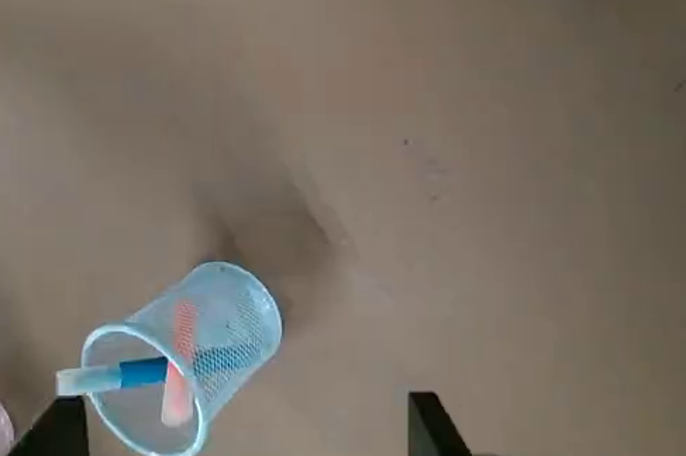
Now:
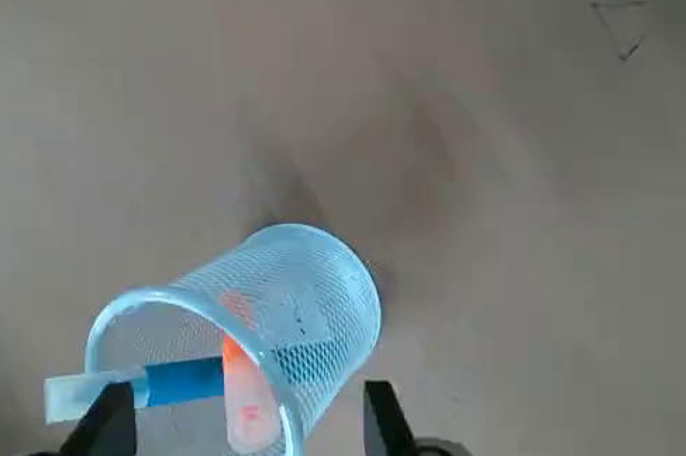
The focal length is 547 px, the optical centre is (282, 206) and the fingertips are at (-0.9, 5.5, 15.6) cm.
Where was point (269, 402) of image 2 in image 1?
[188, 398]
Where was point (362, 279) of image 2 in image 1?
[270, 306]
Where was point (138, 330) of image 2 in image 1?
[115, 342]
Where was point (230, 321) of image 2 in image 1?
[169, 346]
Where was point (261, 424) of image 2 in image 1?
[181, 411]
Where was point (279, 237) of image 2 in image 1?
[211, 274]
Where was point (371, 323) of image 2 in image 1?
[275, 334]
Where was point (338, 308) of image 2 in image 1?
[254, 323]
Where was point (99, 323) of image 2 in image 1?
[90, 338]
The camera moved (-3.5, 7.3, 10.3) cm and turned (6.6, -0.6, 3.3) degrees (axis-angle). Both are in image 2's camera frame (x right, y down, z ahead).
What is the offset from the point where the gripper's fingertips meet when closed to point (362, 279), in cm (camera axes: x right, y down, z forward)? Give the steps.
Same point in image 1: (270, 306)
Lens distortion: small
With the camera's turn undone = (270, 306) rotated by (-6.6, 0.6, -3.3) degrees = (283, 373)
Disparity in y = 373 - 279 = 94 px
Pixels from centre = 373 - 206 = 167 px
Depth = (focal length · move down - pixels from centre · move ahead) / disparity = (547 · 7.3 - 167 · 10.3) / 94 = (3993.1 - 1720.1) / 94 = 2273 / 94 = 24.2 cm
Right of the camera = (x - centre x) · depth / focal length = (362 - 282) · 24.2 / 547 = 3.5 cm
Down from the camera = (y - centre y) · depth / focal length = (279 - 206) · 24.2 / 547 = 3.2 cm
Offset = (right, down, depth) - fingertips = (3.5, 3.2, 24.2) - (-0.9, 5.5, 15.6) = (4.4, -2.3, 8.6) cm
Would the fingertips close on that exact spot? no
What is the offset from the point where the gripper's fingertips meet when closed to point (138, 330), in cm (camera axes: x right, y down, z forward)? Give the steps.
Same point in image 1: (115, 342)
Lens distortion: small
With the camera's turn undone = (115, 342) rotated by (-6.6, 0.6, -3.3) degrees = (125, 420)
Disparity in y = 420 - 330 = 90 px
Pixels from centre = 420 - 206 = 214 px
Depth = (focal length · move down - pixels from centre · move ahead) / disparity = (547 · 7.3 - 214 · 10.3) / 90 = (3993.1 - 2204.2) / 90 = 1788.9 / 90 = 19.9 cm
Right of the camera = (x - centre x) · depth / focal length = (138 - 282) · 19.9 / 547 = -5.2 cm
Down from the camera = (y - centre y) · depth / focal length = (330 - 206) · 19.9 / 547 = 4.5 cm
Offset = (right, down, depth) - fingertips = (-5.2, 4.5, 19.9) - (-0.9, 5.5, 15.6) = (-4.3, -1.0, 4.3) cm
Would the fingertips close on that exact spot? no
